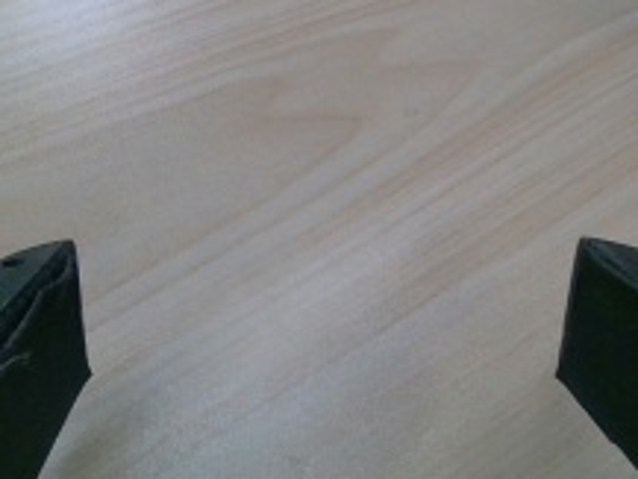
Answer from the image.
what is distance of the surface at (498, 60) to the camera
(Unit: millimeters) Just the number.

179

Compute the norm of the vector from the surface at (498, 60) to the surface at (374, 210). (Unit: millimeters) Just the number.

65

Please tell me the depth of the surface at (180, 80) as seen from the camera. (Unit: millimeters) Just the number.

158

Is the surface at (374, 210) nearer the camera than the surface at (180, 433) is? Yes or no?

no

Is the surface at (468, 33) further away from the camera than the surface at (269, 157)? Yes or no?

yes

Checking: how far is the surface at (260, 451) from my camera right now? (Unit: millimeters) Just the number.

114

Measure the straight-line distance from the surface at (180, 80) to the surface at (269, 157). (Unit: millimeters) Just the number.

32

